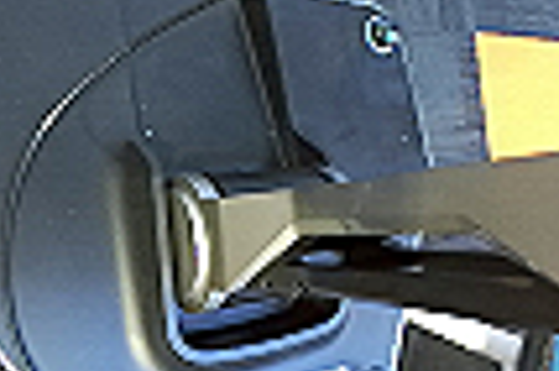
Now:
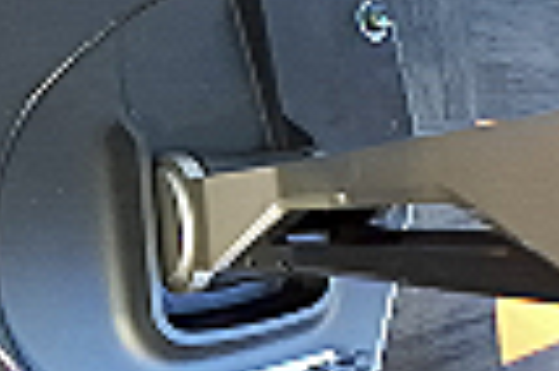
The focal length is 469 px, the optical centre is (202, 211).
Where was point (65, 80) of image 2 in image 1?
[77, 105]
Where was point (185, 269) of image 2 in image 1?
[200, 289]
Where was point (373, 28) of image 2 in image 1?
[381, 44]
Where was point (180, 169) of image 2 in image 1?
[195, 191]
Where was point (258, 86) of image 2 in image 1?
[269, 103]
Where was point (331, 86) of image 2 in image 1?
[341, 102]
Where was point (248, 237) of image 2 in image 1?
[263, 258]
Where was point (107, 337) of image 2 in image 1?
[122, 357]
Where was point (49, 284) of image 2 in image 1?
[65, 306]
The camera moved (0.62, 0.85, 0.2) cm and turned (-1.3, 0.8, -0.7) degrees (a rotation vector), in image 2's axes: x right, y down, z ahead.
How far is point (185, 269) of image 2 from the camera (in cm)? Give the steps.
Match in image 1: (200, 289)
Lens distortion: small
Corrected for the turn = (200, 289) rotated by (1.3, -0.8, 0.7) degrees = (193, 278)
Disparity in y = 278 - 269 = 9 px, too small to triangulate
Estimated depth ~ 39.1 cm
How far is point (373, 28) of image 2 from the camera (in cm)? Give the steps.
Match in image 1: (381, 44)
Lens distortion: small
Corrected for the turn = (381, 44) rotated by (1.3, -0.8, 0.7) degrees = (377, 35)
Disparity in y = 35 - 28 = 7 px, too small to triangulate
Estimated depth ~ 64.0 cm
